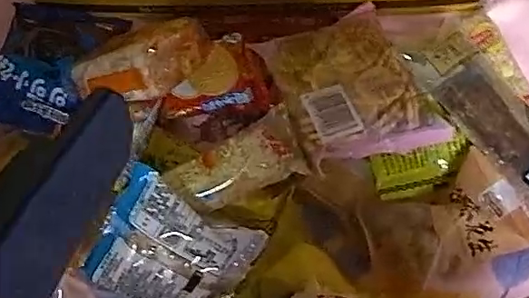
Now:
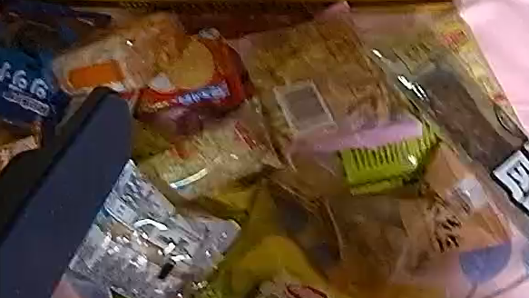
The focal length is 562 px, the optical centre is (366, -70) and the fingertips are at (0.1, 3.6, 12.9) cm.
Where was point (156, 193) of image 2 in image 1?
[181, 204]
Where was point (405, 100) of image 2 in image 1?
[434, 103]
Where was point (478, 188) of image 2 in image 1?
[510, 191]
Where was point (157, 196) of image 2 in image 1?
[182, 207]
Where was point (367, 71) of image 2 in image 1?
[396, 74]
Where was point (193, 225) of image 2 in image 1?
[220, 236]
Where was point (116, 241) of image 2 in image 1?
[141, 254]
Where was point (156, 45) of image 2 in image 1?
[178, 52]
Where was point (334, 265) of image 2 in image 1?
[364, 273]
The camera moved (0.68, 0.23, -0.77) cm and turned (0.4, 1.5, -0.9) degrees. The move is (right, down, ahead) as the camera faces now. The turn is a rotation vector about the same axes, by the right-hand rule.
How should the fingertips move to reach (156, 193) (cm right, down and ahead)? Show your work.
Same point in image 1: (181, 204)
Lens distortion: noticeable, but triangulation still works here
With the camera's turn undone = (181, 204) rotated by (-0.4, -1.5, 0.9) degrees = (159, 208)
Parallax in y = 208 - 193 = 15 px
Pixels from centre = 208 - (-70) = 278 px
Depth = (focal length * move down - pixels from centre * move ahead) / parallax = (562 * 0.23 - 278 * (-0.77)) / 15 = (129.26 - (-214.06)) / 15 = 343.32 / 15 = 22.9 cm
Right of the camera: about -9.8 cm
Down from the camera: about 12.3 cm
Offset = (right, down, depth) - fingertips = (-9.8, 12.3, 22.9) - (0.1, 3.6, 12.9) = (-9.9, 8.7, 10.0) cm
Is that point where the fingertips would close? no
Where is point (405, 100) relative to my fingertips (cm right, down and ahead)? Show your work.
Same point in image 1: (434, 103)
Lens distortion: too large to triangulate
Estimated depth: about 29.6 cm
Right of the camera: about 2.1 cm
Down from the camera: about 9.2 cm
Offset = (right, down, depth) - fingertips = (2.1, 9.2, 29.6) - (0.1, 3.6, 12.9) = (2.0, 5.6, 16.7) cm
Is that point where the fingertips would close? no
